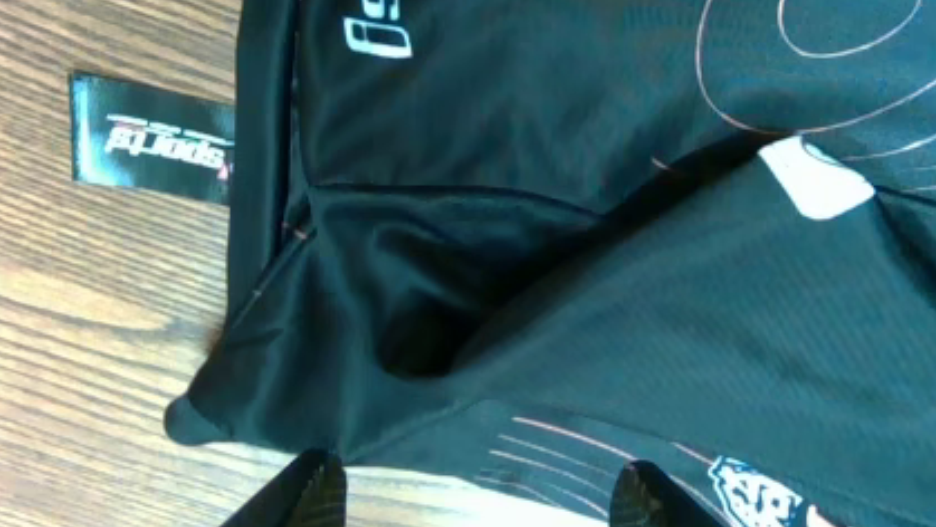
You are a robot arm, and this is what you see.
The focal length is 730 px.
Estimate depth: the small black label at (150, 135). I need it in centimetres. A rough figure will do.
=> It's roughly 19 cm from the lens.
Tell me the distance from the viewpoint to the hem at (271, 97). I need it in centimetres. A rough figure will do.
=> About 18 cm.
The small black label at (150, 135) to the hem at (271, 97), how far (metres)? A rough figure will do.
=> roughly 0.04 m
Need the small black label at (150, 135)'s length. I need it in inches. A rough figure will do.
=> 2 in.
